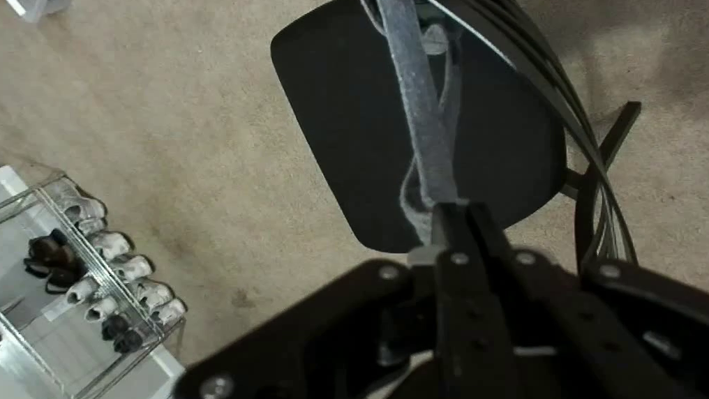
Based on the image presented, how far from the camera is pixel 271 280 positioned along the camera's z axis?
2.01 metres

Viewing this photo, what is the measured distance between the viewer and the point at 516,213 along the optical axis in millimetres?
800

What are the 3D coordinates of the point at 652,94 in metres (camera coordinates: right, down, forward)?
(0.621, -0.219, 1.040)

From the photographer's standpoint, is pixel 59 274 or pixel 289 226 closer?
pixel 289 226

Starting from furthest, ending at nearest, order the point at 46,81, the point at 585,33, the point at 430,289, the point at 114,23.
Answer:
the point at 46,81
the point at 114,23
the point at 585,33
the point at 430,289

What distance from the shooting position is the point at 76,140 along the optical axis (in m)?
2.16

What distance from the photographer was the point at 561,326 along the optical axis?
0.308 ft

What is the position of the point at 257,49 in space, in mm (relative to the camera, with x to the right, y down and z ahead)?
(-278, -430, 1473)

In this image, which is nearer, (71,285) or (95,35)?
(95,35)

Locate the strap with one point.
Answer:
[413,79]

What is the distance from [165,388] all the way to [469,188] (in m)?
2.31

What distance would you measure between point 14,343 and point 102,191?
0.69 m

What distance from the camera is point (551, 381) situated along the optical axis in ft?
0.29

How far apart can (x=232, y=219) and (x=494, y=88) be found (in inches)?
54.83

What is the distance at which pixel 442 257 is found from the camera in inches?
5.05

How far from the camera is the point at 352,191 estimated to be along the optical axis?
928mm

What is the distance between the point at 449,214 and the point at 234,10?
1438 millimetres

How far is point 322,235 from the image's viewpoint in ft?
5.71
